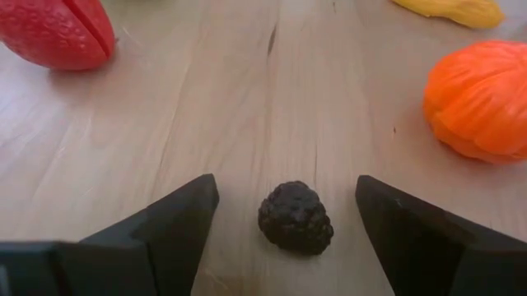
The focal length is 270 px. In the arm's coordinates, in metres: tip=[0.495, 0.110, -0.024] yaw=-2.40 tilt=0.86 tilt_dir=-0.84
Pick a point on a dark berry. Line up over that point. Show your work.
Dark berry: pixel (296, 217)
Spot straight below the gripper: (288, 191)
Error right in the picture ~ 0.001 m
Error up in the picture ~ -0.014 m
Picture right, in the arm's axes = (cos(yaw), sin(yaw)) = (cos(-2.40), sin(-2.40)) = (-0.737, -0.675)
Picture up, in the arm's axes = (-sin(yaw), cos(yaw)) = (0.675, -0.737)
Move = error right * picture right + error up * picture up = 0.001 * (-0.737, -0.675) + (-0.014) * (0.675, -0.737) = (-0.010, 0.010) m
Goal = tip + move = (0.495, 0.110) + (-0.010, 0.010) = (0.485, 0.120) m
Length of the move = sqrt((-0.010)**2 + 0.010**2) = 0.014 m
Already lined up (within 0.02 m)? 0.014 < 0.02, so yes
